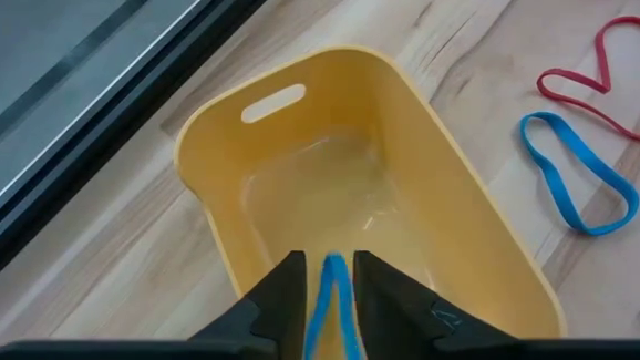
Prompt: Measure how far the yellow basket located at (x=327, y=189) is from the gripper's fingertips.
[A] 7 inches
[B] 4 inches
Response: B

